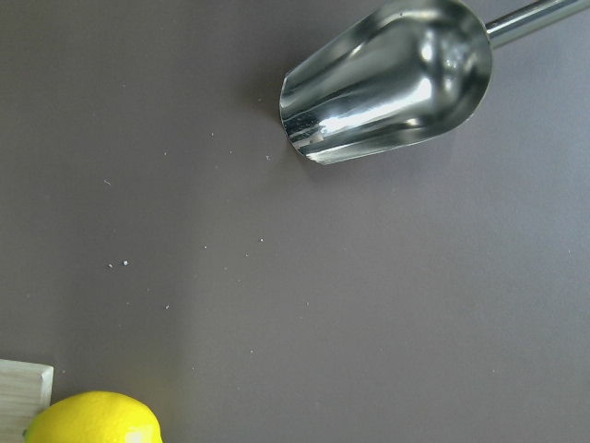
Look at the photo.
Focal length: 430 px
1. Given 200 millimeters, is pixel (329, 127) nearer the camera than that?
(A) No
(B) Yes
(A)
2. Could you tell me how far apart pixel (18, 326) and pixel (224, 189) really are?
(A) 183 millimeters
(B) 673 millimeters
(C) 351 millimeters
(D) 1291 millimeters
(A)
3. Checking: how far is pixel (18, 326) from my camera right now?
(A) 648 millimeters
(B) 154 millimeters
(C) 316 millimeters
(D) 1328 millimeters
(C)
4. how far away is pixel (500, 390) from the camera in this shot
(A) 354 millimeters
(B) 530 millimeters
(A)
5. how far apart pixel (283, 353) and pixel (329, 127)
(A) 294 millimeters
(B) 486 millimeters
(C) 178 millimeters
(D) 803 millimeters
(C)
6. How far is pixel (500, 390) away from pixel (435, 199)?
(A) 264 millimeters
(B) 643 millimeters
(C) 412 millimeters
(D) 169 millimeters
(D)
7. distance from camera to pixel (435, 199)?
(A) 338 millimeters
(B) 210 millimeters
(A)
